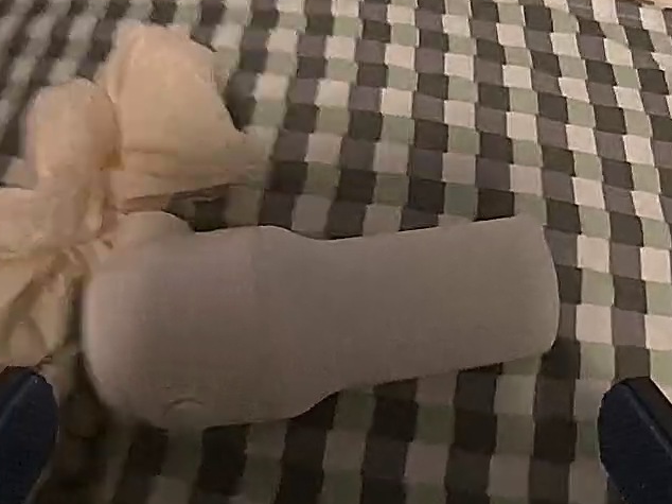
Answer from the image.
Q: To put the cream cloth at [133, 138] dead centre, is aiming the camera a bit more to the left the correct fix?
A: yes
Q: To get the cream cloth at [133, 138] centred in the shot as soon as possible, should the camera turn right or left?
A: left
